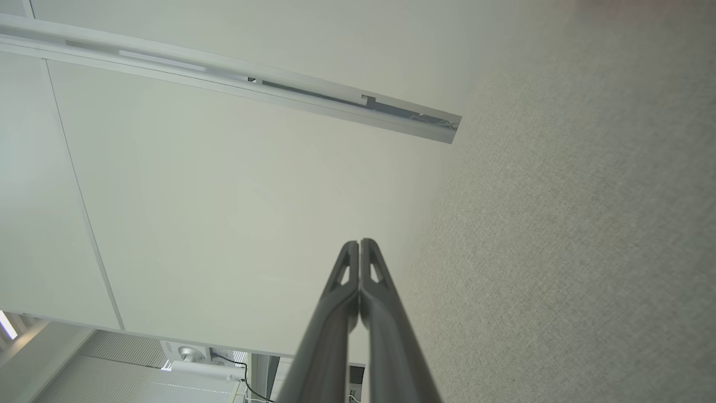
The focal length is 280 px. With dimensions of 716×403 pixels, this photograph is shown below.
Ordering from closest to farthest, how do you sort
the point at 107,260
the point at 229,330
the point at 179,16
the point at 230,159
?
1. the point at 179,16
2. the point at 230,159
3. the point at 107,260
4. the point at 229,330

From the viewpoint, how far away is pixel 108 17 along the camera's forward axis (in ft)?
1.693

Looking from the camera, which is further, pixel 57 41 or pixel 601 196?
pixel 57 41

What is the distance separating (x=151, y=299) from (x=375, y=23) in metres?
1.039

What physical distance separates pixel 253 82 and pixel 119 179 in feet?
1.443

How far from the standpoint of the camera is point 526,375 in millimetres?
180

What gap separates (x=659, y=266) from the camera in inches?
4.68

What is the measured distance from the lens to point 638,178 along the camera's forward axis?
0.134 metres

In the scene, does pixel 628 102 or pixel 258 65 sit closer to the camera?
pixel 628 102

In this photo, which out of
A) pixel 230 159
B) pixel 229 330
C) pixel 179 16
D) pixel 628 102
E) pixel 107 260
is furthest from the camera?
pixel 229 330

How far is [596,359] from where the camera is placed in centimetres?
14.0

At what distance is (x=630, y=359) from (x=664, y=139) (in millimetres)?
105

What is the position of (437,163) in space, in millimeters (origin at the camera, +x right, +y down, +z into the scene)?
(197, -96, 680)

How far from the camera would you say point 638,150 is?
13.7cm

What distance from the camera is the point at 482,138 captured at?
315 millimetres

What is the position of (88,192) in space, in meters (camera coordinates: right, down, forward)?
(-0.699, -0.030, 0.699)

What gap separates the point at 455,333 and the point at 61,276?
46.47 inches

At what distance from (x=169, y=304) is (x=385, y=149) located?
868 millimetres

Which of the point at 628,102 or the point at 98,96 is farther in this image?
the point at 98,96

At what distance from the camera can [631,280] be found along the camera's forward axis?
130 mm

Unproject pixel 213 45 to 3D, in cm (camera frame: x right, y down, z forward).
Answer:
(-28.9, -31.8, 54.8)

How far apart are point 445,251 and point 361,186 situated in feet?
1.272

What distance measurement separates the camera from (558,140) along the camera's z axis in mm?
194
